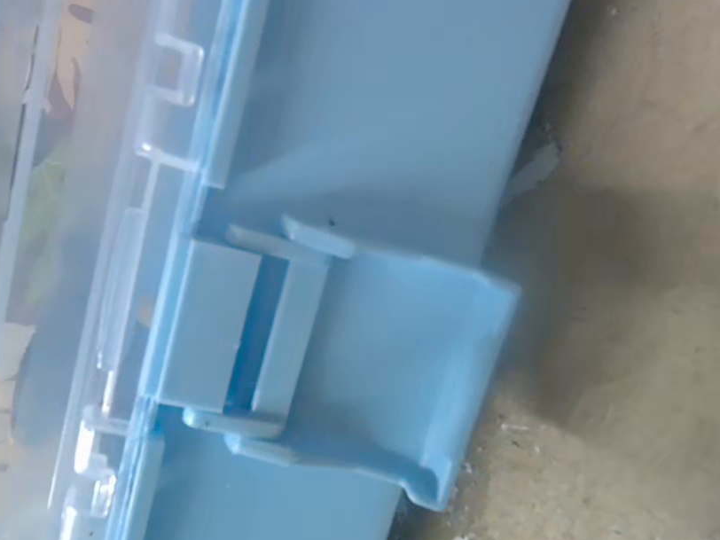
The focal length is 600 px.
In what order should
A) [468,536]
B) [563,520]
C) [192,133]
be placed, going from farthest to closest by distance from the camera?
[468,536] > [563,520] > [192,133]

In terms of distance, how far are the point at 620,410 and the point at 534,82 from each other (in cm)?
6.7

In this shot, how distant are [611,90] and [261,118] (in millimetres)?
90

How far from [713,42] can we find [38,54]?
0.13 metres

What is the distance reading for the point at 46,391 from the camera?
0.11 meters

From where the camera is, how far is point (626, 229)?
144 millimetres

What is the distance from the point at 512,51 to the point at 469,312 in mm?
48

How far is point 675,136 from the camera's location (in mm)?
139

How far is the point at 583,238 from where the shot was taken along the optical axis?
0.15 meters

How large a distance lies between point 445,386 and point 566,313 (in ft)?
0.14

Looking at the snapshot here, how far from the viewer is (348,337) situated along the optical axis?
12.0 centimetres

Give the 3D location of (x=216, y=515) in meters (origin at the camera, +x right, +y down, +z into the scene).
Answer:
(-0.031, 0.050, 0.124)

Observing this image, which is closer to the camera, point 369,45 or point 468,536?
point 369,45

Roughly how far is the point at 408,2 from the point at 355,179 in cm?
3.1

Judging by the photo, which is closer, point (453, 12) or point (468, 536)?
point (453, 12)

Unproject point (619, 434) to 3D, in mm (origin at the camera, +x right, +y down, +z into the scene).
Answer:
(54, 33, 137)

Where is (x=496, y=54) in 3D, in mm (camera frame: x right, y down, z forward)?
(25, -39, 124)

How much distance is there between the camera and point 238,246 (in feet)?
0.36

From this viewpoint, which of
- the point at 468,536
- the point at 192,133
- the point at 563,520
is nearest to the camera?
the point at 192,133

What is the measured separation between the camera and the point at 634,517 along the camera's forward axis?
131mm

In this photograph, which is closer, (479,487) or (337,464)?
(337,464)

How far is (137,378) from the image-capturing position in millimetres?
111

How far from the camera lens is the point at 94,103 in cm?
10.7
